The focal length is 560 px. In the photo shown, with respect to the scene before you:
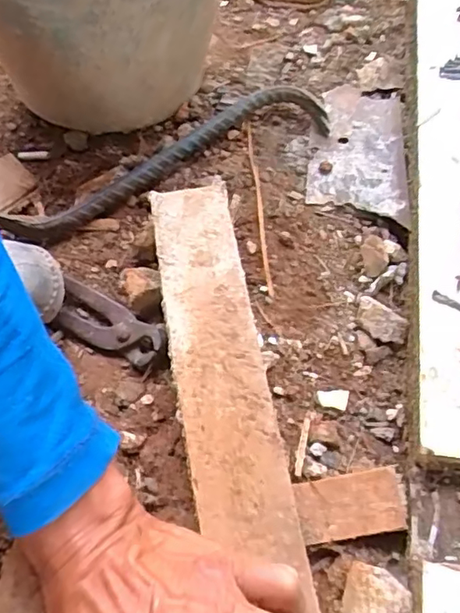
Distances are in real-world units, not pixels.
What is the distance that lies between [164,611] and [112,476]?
2.80 inches

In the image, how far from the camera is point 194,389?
1.134 ft

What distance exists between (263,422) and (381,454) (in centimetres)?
9.1

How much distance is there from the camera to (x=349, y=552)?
0.33 m

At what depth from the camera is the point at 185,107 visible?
20.97 inches

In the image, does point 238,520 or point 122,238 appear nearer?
point 238,520

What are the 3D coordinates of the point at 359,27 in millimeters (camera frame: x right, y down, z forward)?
(140, -301, 601)

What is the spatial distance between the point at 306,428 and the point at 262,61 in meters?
0.40

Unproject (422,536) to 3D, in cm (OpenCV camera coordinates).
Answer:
(10.8, 13.0, 32.2)

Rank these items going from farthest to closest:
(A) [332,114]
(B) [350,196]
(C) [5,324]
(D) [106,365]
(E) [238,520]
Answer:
(A) [332,114]
(B) [350,196]
(D) [106,365]
(E) [238,520]
(C) [5,324]

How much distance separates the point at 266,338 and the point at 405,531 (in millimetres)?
152

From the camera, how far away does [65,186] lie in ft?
1.68

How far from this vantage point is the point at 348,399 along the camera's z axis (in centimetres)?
38.2

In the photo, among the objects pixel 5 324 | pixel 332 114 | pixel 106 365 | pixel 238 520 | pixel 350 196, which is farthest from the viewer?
pixel 332 114

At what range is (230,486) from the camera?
0.32 metres

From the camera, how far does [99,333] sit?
0.41 m

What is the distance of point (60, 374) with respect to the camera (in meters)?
0.28

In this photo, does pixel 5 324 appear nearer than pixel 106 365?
Yes

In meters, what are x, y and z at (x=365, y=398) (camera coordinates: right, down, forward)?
(0.092, 0.063, 0.387)

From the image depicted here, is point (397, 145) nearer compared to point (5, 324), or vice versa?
point (5, 324)

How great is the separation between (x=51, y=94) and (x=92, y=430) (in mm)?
343

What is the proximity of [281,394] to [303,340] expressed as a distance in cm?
4.5

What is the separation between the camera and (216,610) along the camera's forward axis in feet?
0.83
